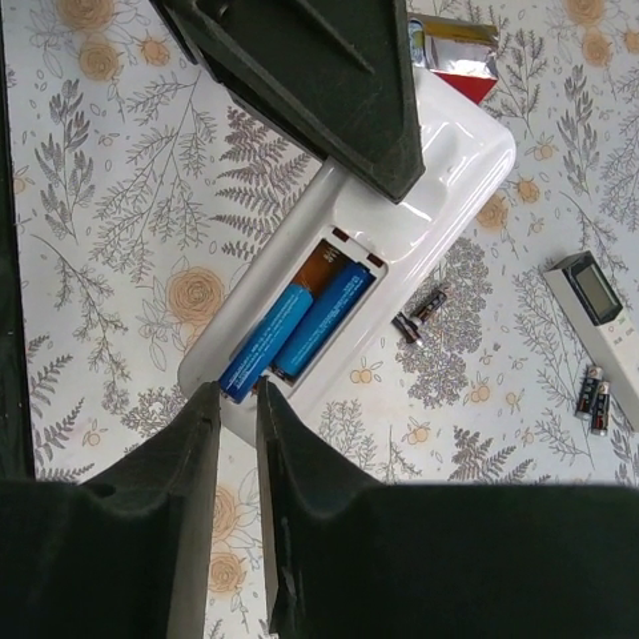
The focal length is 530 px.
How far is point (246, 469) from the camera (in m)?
0.358
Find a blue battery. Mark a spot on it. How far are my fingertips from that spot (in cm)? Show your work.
Where the fingertips would meet: at (237, 392), depth ≈ 14.9 cm
Blue battery: at (350, 285), depth ≈ 16.5 cm
Ahead = object depth - fingertip depth = 16.5 - 14.9 = 1.6 cm
Right of the fingertips ≈ 3.5 cm
Down from the fingertips ≈ -3.2 cm
Total distance = √(ahead² + right² + down²) = √(1.6² + 3.5² + (-3.2)²) = 5.0 cm
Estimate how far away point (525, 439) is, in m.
0.398
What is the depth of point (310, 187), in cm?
16.6
